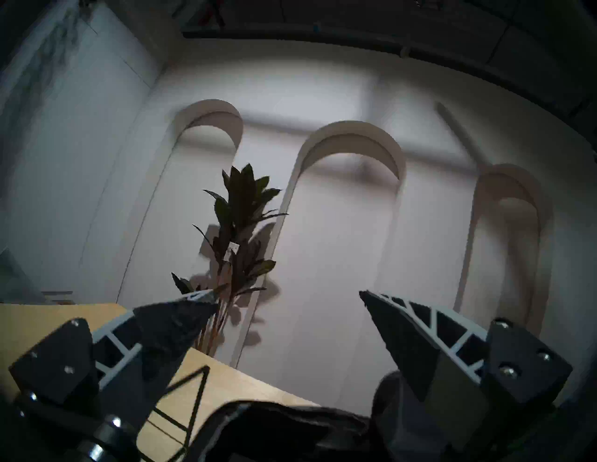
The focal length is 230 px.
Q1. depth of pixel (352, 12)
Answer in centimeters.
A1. 281.7cm

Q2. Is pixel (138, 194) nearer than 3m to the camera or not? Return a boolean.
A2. true

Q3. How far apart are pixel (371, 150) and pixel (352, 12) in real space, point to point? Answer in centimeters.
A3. 278.7cm

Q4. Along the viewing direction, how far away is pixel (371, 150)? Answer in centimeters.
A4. 181.0cm

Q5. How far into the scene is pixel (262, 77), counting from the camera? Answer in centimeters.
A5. 188.8cm

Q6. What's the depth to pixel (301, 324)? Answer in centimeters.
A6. 164.0cm

